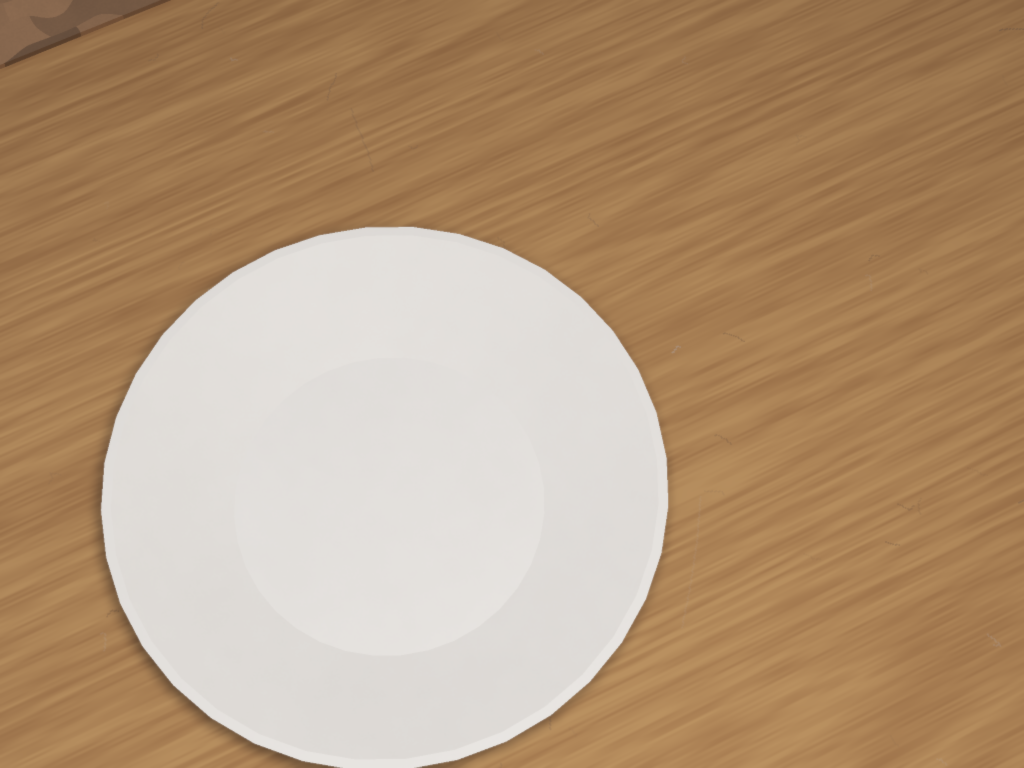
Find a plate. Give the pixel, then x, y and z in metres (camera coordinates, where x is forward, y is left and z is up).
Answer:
[384,498], at (0.593, 0.041, -0.037)

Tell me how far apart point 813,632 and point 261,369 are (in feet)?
0.647

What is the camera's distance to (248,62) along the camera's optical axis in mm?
653

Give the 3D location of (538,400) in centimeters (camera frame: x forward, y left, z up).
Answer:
(60.0, -0.9, -0.5)

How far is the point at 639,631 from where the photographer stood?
0.581 meters

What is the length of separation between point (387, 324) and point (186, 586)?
0.108 meters

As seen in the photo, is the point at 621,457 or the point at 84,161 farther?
the point at 84,161

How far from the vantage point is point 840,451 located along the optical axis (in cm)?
60.1

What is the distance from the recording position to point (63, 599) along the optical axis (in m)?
0.586

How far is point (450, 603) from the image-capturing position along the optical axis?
0.580 meters

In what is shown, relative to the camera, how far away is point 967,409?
60.6 centimetres

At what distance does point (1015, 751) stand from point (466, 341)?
0.710 ft

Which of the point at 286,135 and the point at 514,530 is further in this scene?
the point at 286,135

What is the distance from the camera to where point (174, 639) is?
560mm

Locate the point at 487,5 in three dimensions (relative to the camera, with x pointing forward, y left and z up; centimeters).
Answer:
(66.0, 0.9, 13.6)

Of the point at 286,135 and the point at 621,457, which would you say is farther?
the point at 286,135

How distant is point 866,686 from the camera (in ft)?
1.885
